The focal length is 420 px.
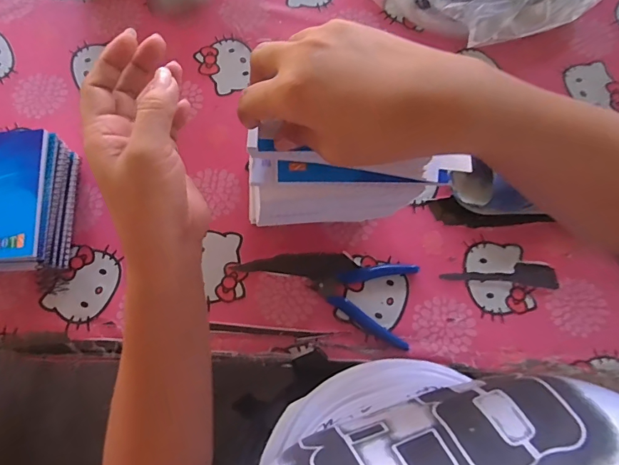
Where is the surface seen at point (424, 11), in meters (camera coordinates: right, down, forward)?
(0.145, -0.286, 0.526)

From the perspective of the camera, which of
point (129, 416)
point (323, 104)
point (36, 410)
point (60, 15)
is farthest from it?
point (36, 410)

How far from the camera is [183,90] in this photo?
1.641 feet

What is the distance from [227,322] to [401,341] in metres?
0.18

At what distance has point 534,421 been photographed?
0.23m

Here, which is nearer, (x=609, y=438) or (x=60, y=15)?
(x=609, y=438)

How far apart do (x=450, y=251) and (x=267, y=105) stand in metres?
0.35

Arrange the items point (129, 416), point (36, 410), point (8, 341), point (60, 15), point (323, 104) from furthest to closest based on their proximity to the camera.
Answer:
point (36, 410) → point (60, 15) → point (8, 341) → point (129, 416) → point (323, 104)

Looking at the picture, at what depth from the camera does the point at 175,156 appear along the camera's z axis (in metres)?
0.22

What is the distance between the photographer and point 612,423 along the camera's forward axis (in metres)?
0.22

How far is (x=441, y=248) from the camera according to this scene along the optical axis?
1.634 ft

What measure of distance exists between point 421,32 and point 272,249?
0.35 meters

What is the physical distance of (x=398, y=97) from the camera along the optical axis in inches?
7.46

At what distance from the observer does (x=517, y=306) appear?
490 millimetres

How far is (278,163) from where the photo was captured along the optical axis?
0.32 meters

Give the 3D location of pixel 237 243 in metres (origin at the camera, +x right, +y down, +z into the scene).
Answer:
(-0.084, 0.011, 0.472)

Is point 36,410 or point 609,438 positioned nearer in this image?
point 609,438

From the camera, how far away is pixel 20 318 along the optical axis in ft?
1.40

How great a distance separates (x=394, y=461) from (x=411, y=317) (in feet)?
0.87

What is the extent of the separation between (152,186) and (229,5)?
427 millimetres

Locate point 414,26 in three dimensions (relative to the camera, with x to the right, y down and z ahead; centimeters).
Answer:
(13.8, -27.8, 55.1)

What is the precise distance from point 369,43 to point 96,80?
0.530 feet

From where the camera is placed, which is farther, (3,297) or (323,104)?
(3,297)
